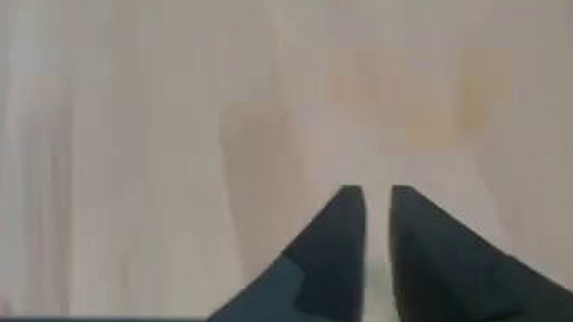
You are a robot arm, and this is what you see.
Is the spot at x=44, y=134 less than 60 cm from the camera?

yes

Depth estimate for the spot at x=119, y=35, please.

about 39.5 cm

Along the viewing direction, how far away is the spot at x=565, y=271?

about 26.7 cm

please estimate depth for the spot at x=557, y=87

about 31.7 cm

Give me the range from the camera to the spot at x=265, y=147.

about 33.0 cm

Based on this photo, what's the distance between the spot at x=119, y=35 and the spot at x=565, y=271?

about 32.4 cm

